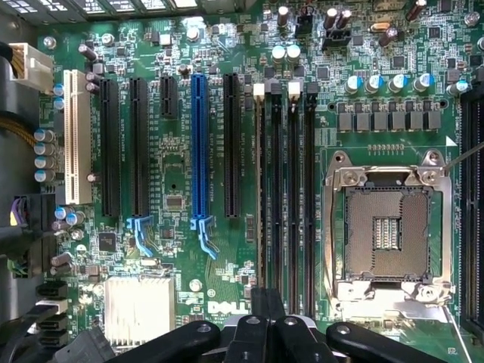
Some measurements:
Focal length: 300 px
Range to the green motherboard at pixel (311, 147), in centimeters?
About 18.6 centimeters from the camera.
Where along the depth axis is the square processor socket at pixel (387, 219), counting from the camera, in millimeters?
The square processor socket at pixel (387, 219) sits about 184 millimeters away.
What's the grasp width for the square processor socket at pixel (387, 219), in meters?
That'd be about 0.049 meters.
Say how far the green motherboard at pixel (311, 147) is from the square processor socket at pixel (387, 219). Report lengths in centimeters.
It comes to 6.5 centimeters.
